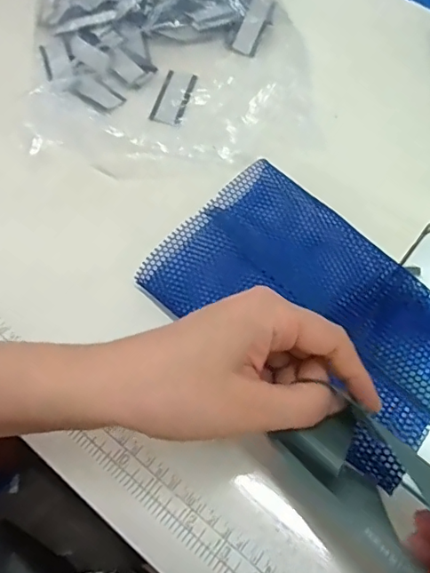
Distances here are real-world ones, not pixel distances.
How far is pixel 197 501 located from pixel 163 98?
0.313 m

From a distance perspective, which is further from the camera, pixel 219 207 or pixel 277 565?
pixel 219 207

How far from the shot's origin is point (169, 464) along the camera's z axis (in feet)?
1.053

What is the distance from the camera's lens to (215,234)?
0.365 m

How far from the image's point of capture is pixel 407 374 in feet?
1.091

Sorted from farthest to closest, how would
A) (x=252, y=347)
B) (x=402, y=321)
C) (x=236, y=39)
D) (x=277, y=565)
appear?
(x=236, y=39) > (x=402, y=321) > (x=277, y=565) > (x=252, y=347)

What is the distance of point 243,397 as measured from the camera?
240mm

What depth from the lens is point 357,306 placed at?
35.7 cm

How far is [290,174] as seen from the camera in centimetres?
40.0

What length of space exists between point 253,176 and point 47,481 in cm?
86.8

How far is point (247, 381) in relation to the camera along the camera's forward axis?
24.1cm

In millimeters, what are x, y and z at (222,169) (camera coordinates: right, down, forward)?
(7, -94, 405)

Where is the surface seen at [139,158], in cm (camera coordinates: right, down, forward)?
(-6.0, -10.3, 41.4)

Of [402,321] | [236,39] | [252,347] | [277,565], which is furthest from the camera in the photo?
[236,39]

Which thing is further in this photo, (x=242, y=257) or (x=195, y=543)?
(x=242, y=257)

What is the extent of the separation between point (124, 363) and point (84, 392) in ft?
0.066

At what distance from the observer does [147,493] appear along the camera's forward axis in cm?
31.6

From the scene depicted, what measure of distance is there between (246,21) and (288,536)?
414 mm

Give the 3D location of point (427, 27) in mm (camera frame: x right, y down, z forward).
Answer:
(208, -253, 469)

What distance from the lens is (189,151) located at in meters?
0.409

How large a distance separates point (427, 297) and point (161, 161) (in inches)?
9.06

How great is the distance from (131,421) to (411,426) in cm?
18.2
